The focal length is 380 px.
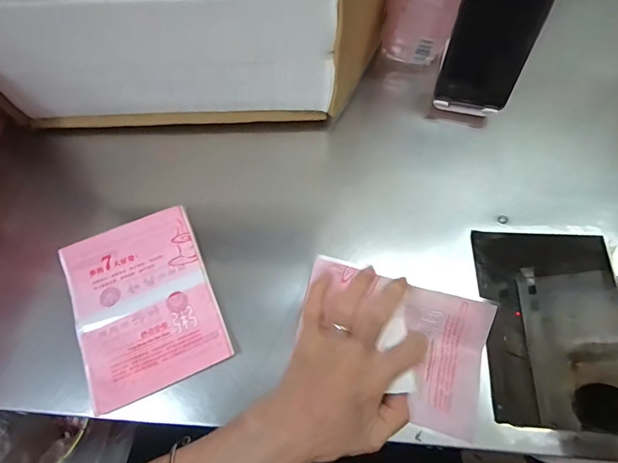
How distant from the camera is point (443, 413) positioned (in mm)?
316

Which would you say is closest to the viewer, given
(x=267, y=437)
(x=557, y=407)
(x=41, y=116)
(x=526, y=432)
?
(x=267, y=437)

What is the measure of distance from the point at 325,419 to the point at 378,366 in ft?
0.184

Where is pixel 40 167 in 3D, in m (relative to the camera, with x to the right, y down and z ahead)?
(-0.318, -0.076, 0.433)

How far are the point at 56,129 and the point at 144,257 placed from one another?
21.1 centimetres

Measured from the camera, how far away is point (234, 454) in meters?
0.275

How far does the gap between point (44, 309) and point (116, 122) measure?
25.6 centimetres

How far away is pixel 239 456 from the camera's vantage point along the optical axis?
274mm

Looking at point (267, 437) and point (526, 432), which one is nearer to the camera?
point (267, 437)

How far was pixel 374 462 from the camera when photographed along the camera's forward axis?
0.480 metres

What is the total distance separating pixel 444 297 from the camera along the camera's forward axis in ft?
1.109

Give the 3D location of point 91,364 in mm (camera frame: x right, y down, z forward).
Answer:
(-190, 115, 320)

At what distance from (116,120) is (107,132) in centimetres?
2.8

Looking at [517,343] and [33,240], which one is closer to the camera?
[33,240]

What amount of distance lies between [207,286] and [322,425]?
15.8cm

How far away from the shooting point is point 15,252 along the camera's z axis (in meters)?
0.397

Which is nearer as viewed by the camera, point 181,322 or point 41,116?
point 181,322

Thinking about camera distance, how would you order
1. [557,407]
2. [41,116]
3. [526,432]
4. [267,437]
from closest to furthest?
[267,437]
[526,432]
[41,116]
[557,407]

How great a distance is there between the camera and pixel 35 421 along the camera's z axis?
28.78 inches

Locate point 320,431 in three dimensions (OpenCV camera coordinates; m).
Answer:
(0.008, 0.148, 0.278)

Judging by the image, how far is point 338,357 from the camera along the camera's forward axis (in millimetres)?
292

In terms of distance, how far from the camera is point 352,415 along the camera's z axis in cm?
28.3

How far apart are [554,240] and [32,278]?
629 mm
